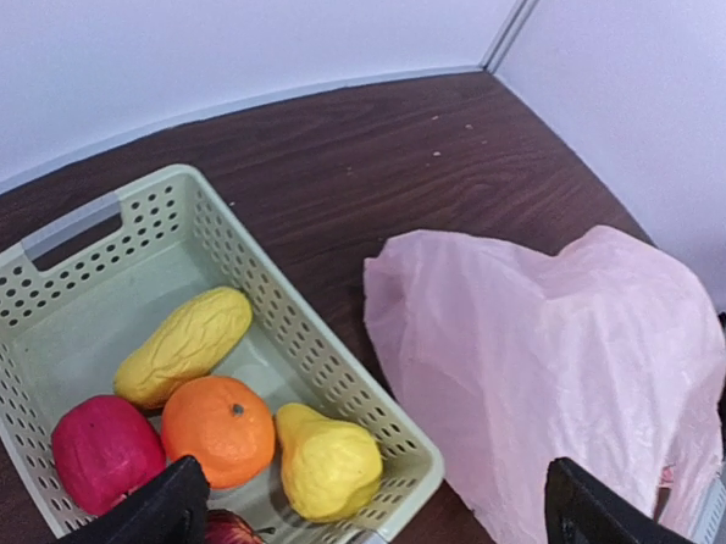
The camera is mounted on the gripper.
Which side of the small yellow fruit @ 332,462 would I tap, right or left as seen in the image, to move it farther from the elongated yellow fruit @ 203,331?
left
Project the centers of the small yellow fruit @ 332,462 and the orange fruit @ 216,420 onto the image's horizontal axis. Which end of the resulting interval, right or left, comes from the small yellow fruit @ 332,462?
right
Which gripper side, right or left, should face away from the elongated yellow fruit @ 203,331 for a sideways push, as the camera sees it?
right
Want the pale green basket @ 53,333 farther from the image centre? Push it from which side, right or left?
right
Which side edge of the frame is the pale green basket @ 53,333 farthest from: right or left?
right
